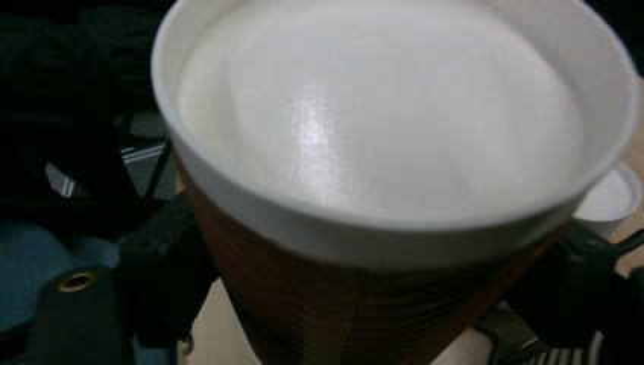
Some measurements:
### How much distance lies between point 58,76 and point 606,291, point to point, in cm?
The vector from point 58,76 to point 606,291 has a length of 41.4 cm.

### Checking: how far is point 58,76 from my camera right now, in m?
The estimated depth of point 58,76 from the camera is 0.313 m.

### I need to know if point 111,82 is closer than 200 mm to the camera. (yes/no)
no

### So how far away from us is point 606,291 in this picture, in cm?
From where the picture was taken, point 606,291 is about 6.7 cm away.

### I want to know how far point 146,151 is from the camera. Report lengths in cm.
The camera is separated from point 146,151 by 139.0 cm.

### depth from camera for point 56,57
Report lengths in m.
The estimated depth of point 56,57 from the camera is 0.308 m.

